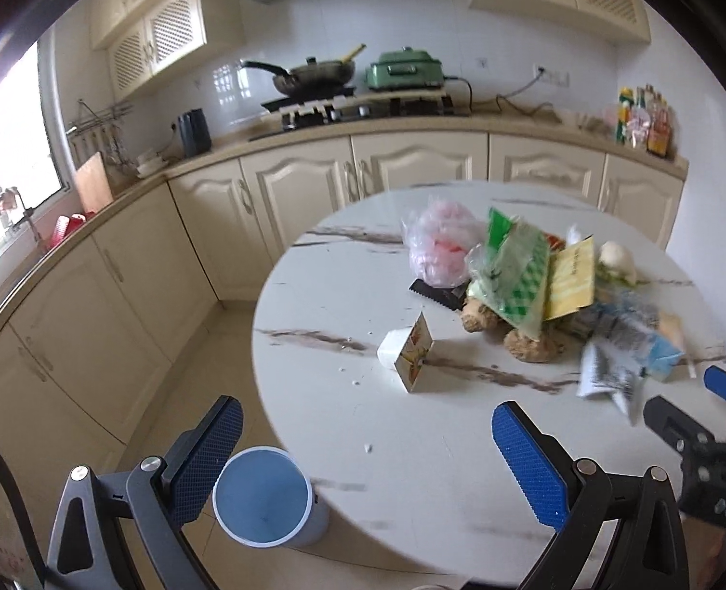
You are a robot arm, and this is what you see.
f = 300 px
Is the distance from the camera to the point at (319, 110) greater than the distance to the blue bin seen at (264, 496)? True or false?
true
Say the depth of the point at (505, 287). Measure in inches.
9.0 in
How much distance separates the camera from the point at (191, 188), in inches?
41.9 in
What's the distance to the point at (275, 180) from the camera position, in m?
0.997 m
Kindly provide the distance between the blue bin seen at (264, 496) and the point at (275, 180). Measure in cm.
97.9 cm
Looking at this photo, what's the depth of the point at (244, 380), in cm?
109.8 cm
